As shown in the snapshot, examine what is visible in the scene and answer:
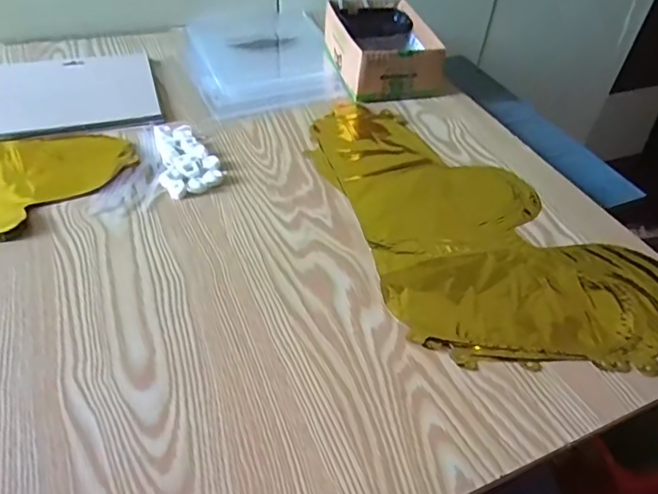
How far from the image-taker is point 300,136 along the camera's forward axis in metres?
0.65

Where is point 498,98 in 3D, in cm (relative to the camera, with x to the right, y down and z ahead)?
(26.8, -23.5, 79.8)

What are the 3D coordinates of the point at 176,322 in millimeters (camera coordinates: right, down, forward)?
(-129, 64, 432)

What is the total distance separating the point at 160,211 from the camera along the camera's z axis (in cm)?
53.2

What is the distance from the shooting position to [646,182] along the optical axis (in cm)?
249.6

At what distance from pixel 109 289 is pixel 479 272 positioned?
13.26 inches

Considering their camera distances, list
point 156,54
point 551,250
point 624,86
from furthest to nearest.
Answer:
point 624,86, point 156,54, point 551,250

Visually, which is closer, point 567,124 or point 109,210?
point 109,210

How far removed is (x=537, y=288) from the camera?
0.47 meters

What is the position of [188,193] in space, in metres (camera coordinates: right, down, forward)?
(-0.151, -0.057, 0.547)

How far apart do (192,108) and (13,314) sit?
35.4 centimetres

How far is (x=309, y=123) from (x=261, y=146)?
8.2 cm

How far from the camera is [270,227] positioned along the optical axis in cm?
52.2

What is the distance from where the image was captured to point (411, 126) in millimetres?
673

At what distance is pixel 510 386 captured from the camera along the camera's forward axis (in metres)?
0.40

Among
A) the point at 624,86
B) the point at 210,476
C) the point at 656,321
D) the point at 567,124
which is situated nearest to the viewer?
the point at 210,476

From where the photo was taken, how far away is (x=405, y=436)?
365mm

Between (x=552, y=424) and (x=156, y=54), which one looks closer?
(x=552, y=424)

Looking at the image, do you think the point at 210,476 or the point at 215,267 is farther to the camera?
the point at 215,267

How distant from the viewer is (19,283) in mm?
452

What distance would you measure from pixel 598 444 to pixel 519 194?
0.35m

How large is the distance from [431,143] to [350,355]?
1.127 feet

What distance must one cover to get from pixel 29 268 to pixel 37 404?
0.14m
